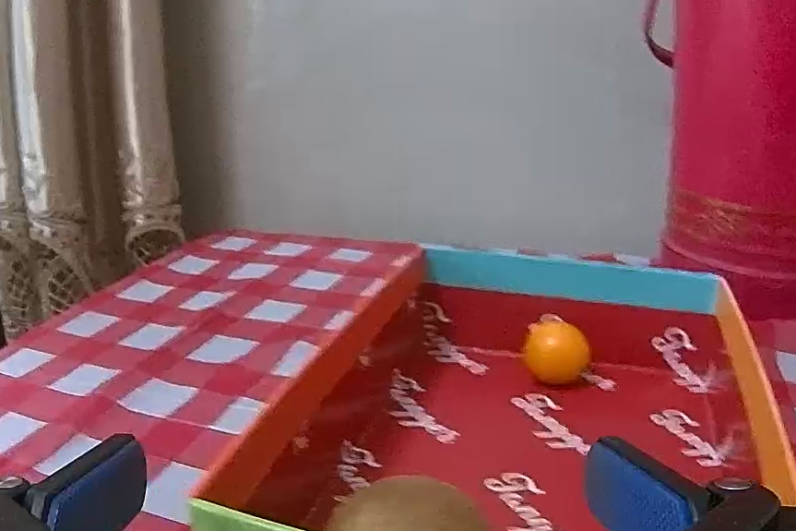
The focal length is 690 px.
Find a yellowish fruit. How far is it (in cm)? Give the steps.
Position in the image: (554, 353)
Endpoints: (524, 343), (590, 361)
Apparent size = sqrt((590 - 524)^2 + (361 - 343)^2) = 68 px
Actual size ≈ 3.5 cm
Distance = focal length * actual size / apparent size = 690 * 3.5 / 68 = 35.5 cm
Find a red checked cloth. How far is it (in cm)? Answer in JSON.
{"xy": [175, 353], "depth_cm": 39.3}
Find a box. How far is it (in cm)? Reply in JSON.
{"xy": [421, 386], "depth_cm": 34.8}
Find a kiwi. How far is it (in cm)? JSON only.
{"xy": [406, 515], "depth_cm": 18.8}
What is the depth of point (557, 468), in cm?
27.5
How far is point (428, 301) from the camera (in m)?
0.39
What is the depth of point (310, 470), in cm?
24.8
